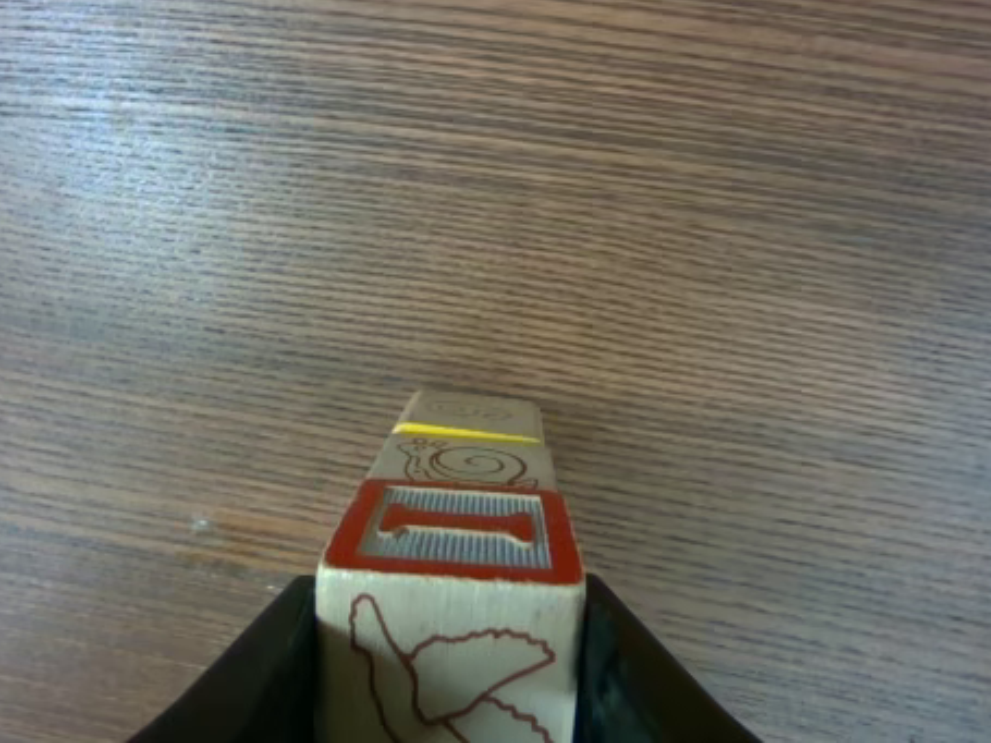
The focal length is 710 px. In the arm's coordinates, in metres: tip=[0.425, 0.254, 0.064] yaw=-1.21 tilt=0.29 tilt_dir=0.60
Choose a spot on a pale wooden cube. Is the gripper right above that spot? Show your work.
Pale wooden cube: pixel (449, 571)
Where the gripper would land: (445, 608)
Gap right in the picture: about 0.001 m
Gap up in the picture: about 0.011 m
Picture right, in the arm's axes = (cos(yaw), sin(yaw)) = (cos(-1.21), sin(-1.21)) = (0.353, -0.936)
Picture up, in the arm's axes = (-sin(yaw), cos(yaw)) = (0.936, 0.353)
Move = gap right * picture right + gap up * picture up = 0.001 * (0.353, -0.936) + 0.011 * (0.936, 0.353) = (0.011, 0.003) m
Target = tip + move = (0.425, 0.254) + (0.011, 0.003) = (0.436, 0.257) m
Distance to move = sqrt(0.011^2 + 0.003^2) = 0.011 m
Lined up (within 0.02 m)? 0.011 < 0.02, so yes
